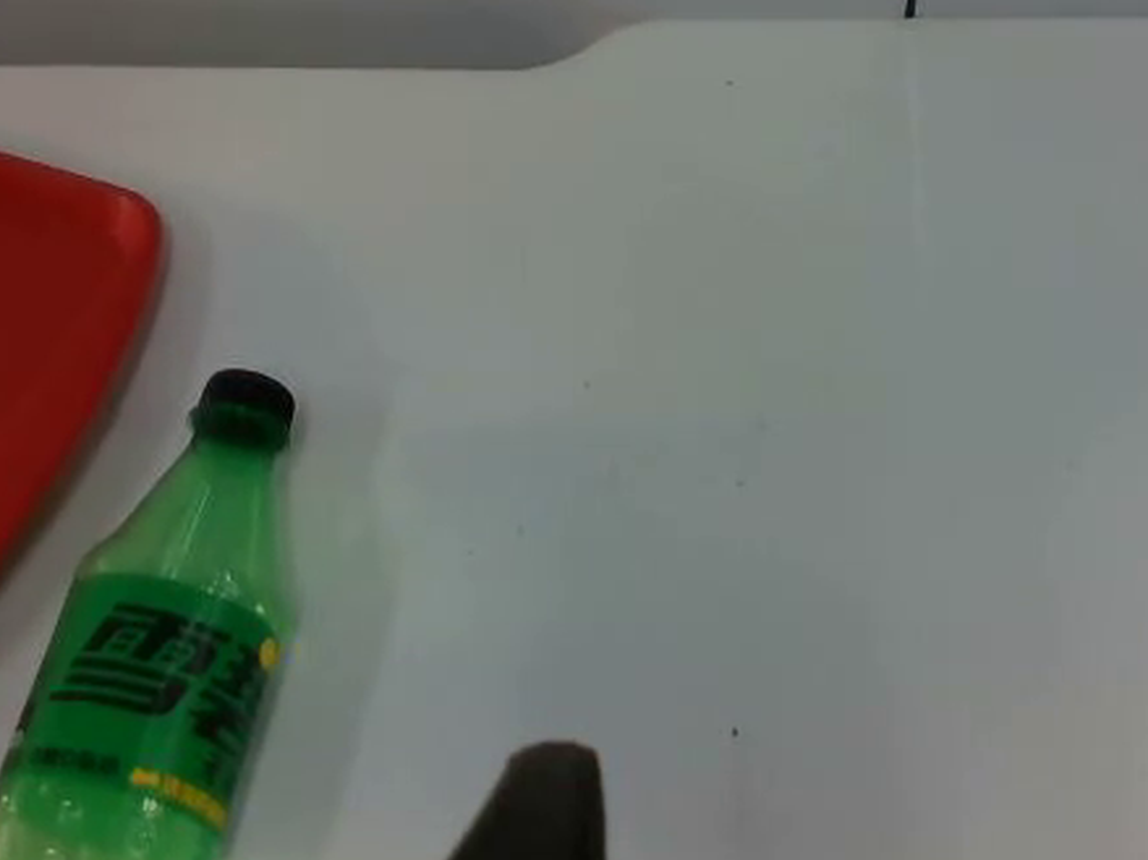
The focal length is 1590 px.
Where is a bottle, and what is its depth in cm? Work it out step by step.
Location: (129, 751)
Endpoints: (40, 668), (253, 734)
Apparent size = sqrt((253 - 40)**2 + (734 - 668)**2) = 223 px
True size ~ 6.0 cm
Distance from the camera = focal length * true size / apparent size = 1590 * 6.0 / 223 = 42.8 cm
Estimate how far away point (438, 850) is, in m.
0.467
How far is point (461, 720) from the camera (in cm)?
48.9
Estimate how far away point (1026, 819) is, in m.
0.470
